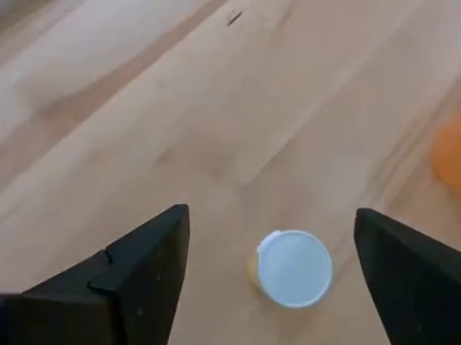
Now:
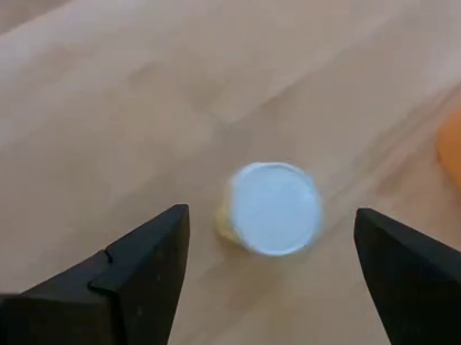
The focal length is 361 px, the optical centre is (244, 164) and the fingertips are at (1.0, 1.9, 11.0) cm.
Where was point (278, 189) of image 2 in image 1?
[293, 252]
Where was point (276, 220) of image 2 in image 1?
[295, 278]
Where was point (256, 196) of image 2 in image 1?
[277, 260]
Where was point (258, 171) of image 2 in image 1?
[277, 239]
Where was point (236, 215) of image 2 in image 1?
[263, 280]
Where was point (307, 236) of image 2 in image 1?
[322, 287]
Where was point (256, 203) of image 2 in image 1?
[277, 266]
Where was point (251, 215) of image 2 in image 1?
[275, 277]
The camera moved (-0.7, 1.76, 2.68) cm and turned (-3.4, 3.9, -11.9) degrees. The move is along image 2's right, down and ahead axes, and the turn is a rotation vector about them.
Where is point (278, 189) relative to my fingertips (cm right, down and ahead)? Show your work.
In image 1: (293, 252)
Lens distortion: small
Without the rotation = (293, 252) rotated by (3.4, -3.9, 11.9) degrees = (251, 235)
Shift in y = 235 - 189 = 46 px
Pixels from centre = 235 - 164 = 71 px
Depth = (focal length * move down - pixels from centre * move ahead) / shift = (361 * 1.76 - 71 * 2.68) / 46 = (635.36 - 190.28) / 46 = 445.08 / 46 = 9.7 cm
Right of the camera = (x - centre x) * depth / focal length = (278 - 244) * 9.7 / 361 = 0.9 cm
Down from the camera = (y - centre y) * depth / focal length = (189 - 164) * 9.7 / 361 = 0.7 cm
Offset = (right, down, depth) - fingertips = (0.9, 0.7, 9.7) - (1.0, 1.9, 11.0) = (-0.1, -1.2, -1.3) cm
Would closing now pinch that exact spot? maybe
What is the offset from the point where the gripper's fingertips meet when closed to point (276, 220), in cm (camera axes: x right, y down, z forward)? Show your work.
In image 1: (295, 278)
Lens distortion: small
Without the rotation = (295, 278) rotated by (3.4, -3.9, 11.9) degrees = (248, 260)
Shift in y = 260 - 220 = 40 px
Pixels from centre = 260 - 164 = 96 px
Depth = (focal length * move down - pixels from centre * move ahead) / shift = (361 * 1.76 - 96 * 2.68) / 40 = (635.36 - 257.28) / 40 = 378.08 / 40 = 9.5 cm
Right of the camera = (x - centre x) * depth / focal length = (276 - 244) * 9.5 / 361 = 0.8 cm
Down from the camera = (y - centre y) * depth / focal length = (220 - 164) * 9.5 / 361 = 1.5 cm
Offset = (right, down, depth) - fingertips = (0.8, 1.5, 9.5) - (1.0, 1.9, 11.0) = (-0.2, -0.4, -1.5) cm
Would closing now pinch that exact spot? yes
